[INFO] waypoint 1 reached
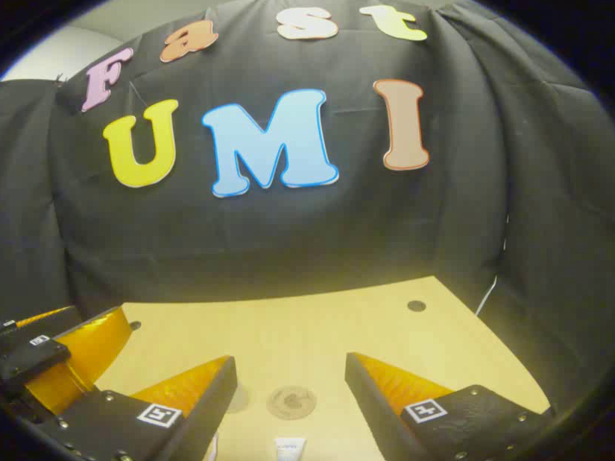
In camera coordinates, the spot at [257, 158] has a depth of 0.59 m.
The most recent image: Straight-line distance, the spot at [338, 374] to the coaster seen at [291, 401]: 0.11 m.
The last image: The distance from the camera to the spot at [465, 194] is 0.63 m.
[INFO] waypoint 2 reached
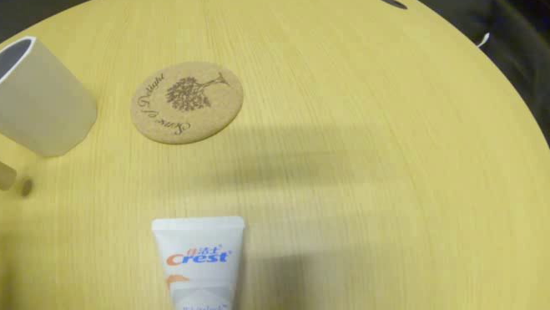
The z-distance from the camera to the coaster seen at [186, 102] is 0.20 m.
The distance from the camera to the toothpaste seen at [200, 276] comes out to 0.11 m.
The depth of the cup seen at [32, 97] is 0.12 m.
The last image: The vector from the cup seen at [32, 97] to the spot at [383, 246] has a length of 0.26 m.
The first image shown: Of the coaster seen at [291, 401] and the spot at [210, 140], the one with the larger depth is the spot at [210, 140].
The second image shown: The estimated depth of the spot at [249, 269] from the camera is 0.15 m.
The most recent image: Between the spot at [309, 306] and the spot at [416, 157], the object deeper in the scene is the spot at [416, 157].
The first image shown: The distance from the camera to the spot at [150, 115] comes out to 0.51 m.
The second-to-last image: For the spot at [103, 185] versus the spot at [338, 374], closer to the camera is the spot at [338, 374].
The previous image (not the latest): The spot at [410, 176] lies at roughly 0.65 m from the camera.
